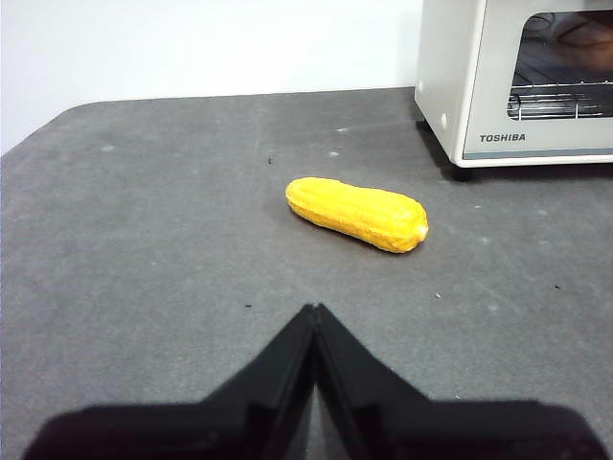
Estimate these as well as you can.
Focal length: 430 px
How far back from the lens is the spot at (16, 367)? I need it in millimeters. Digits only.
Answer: 270
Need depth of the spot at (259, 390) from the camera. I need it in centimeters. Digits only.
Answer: 8.2
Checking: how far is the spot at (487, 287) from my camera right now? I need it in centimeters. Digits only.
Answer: 31.2
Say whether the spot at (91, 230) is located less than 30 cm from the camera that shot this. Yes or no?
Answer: No.
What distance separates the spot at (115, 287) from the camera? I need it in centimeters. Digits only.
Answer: 32.9
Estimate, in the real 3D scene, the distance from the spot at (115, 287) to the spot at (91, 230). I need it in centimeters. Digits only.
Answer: 9.9
